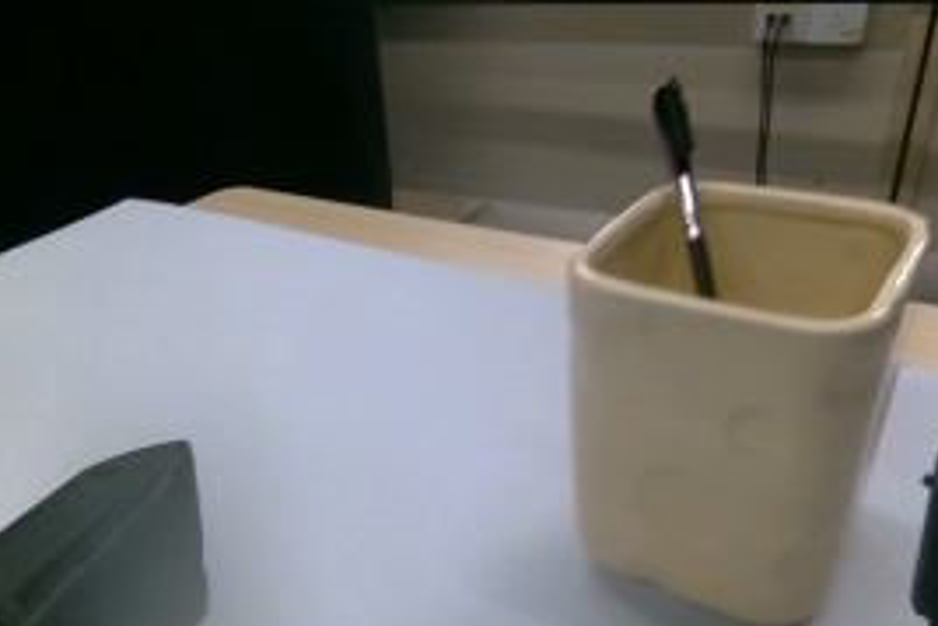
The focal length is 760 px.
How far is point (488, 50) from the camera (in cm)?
154.2
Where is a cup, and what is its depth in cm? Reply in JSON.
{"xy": [733, 382], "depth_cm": 18.3}
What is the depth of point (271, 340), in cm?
41.0
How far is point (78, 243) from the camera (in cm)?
55.9
